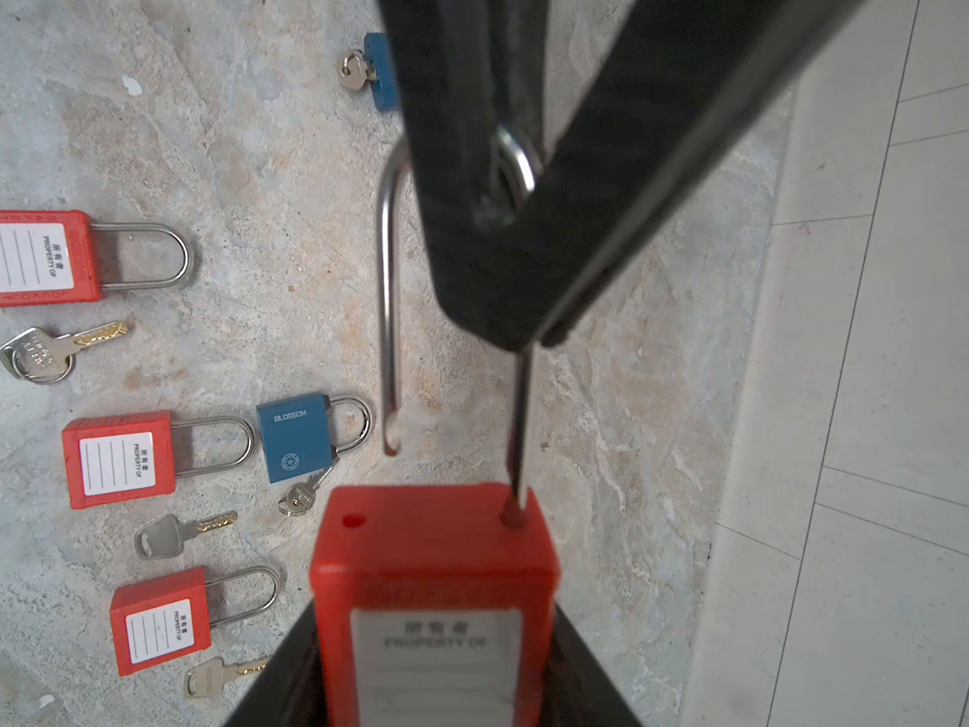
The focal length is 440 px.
Straight-line range from the fingertips to the key at (160,541): 22.1 centimeters.
Measured at the fingertips, my distance to the red padlock at (32,262) is 22.1 centimeters.
The side offset from the fingertips to the white label at (437,662) works out to 0.4 centimeters to the right.
Measured from the camera, the white label at (437,662) is 7.2 centimeters away.
